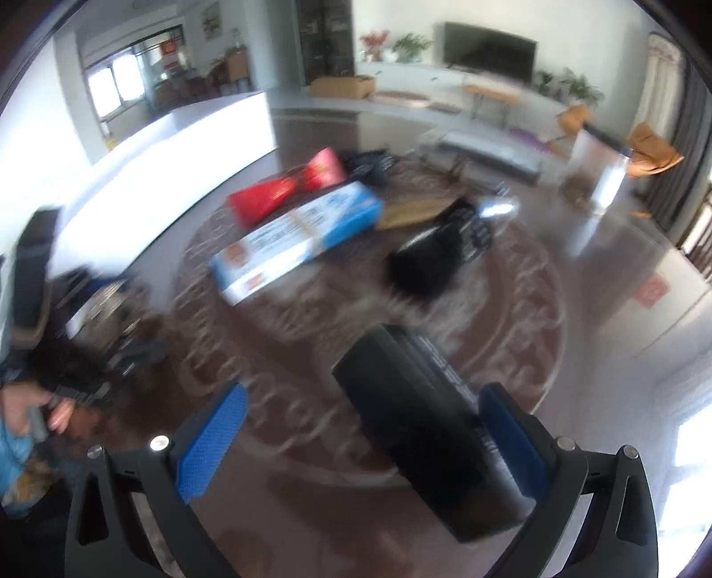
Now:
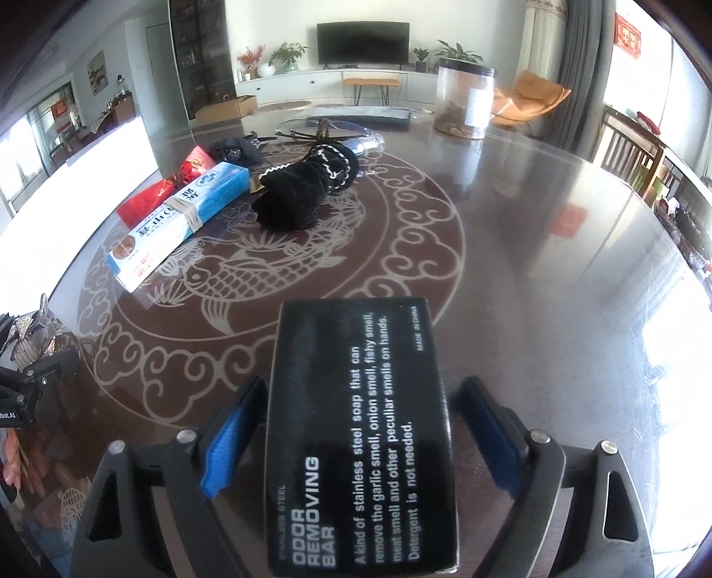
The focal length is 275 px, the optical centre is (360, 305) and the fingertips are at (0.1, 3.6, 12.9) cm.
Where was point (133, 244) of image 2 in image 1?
[248, 254]
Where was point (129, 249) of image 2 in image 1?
[242, 259]
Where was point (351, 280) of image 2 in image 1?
[462, 371]
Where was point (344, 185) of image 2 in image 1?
[475, 257]
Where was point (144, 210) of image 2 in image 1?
[258, 208]
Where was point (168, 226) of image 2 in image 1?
[290, 247]
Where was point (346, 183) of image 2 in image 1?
[477, 256]
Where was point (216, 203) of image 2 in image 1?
[342, 234]
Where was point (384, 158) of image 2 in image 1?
[512, 224]
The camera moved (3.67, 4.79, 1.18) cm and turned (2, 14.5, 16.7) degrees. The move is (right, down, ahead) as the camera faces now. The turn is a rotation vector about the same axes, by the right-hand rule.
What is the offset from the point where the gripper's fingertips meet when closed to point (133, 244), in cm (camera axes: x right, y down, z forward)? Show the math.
In image 1: (248, 254)
Lens distortion: too large to triangulate
Estimated depth ≈ 15.1 cm
Right of the camera ≈ -17.3 cm
Down from the camera ≈ -4.7 cm
Offset = (right, down, depth) - fingertips = (-17.3, -4.7, 15.1) - (0.1, 3.6, 12.9) = (-17.4, -8.3, 2.2) cm
Between the fingers? no
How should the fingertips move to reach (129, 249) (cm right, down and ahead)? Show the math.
In image 1: (242, 259)
Lens distortion: too large to triangulate
Estimated depth ≈ 14.8 cm
Right of the camera ≈ -17.4 cm
Down from the camera ≈ -4.2 cm
Offset = (right, down, depth) - fingertips = (-17.4, -4.2, 14.8) - (0.1, 3.6, 12.9) = (-17.5, -7.8, 1.9) cm
Between the fingers? no
